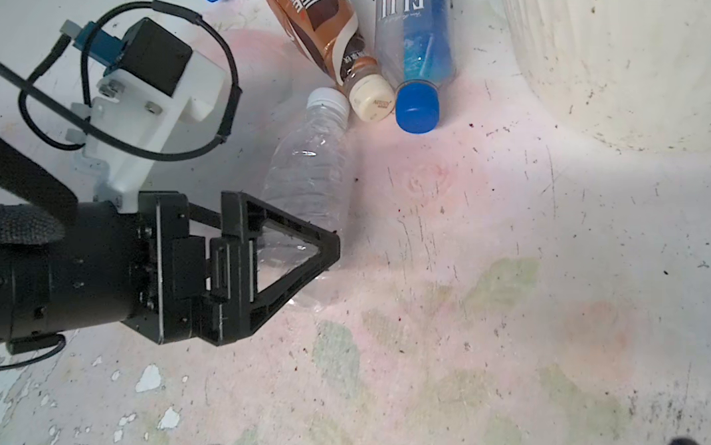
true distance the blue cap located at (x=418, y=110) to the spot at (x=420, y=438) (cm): 19
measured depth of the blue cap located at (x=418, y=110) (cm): 30
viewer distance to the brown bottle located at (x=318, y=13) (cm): 35
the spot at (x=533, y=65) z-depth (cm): 27
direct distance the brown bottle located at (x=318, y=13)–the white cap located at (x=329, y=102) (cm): 6
